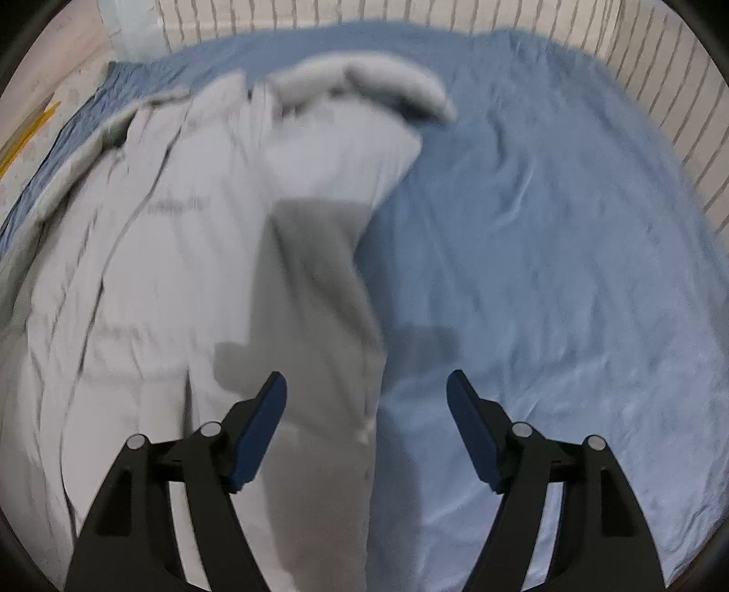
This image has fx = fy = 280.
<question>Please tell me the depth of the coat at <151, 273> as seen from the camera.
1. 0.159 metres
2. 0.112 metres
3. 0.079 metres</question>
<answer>1</answer>
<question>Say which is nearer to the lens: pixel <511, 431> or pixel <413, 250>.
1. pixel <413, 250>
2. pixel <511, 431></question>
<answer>2</answer>
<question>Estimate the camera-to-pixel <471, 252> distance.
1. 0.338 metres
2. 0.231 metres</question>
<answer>2</answer>
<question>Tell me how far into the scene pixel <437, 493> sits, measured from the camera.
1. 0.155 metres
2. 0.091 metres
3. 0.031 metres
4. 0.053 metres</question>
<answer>1</answer>
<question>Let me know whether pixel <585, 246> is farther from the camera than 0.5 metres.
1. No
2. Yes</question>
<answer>1</answer>
